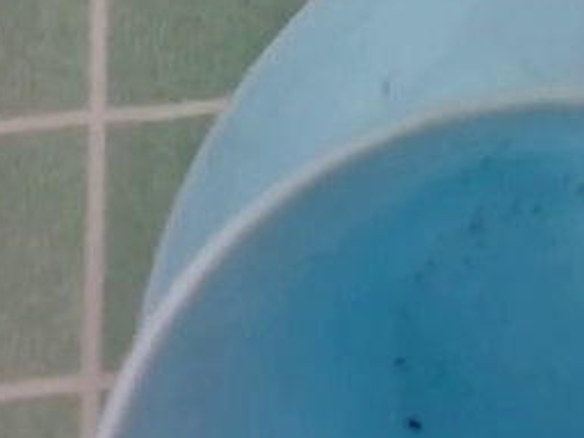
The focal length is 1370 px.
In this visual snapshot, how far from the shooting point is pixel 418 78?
0.769 ft

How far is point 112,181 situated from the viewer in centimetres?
24.6

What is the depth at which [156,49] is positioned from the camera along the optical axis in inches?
9.95

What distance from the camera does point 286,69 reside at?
233 mm

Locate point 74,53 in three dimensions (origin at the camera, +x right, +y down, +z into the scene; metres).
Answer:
(-0.039, -0.030, 0.255)

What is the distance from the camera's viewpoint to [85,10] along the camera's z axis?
25.8cm

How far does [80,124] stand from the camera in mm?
250

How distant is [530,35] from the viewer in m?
0.233

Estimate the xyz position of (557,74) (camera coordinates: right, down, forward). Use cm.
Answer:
(4.5, -2.5, 23.0)

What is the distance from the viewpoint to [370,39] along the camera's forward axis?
23.5 cm

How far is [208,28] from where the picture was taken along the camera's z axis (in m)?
0.252
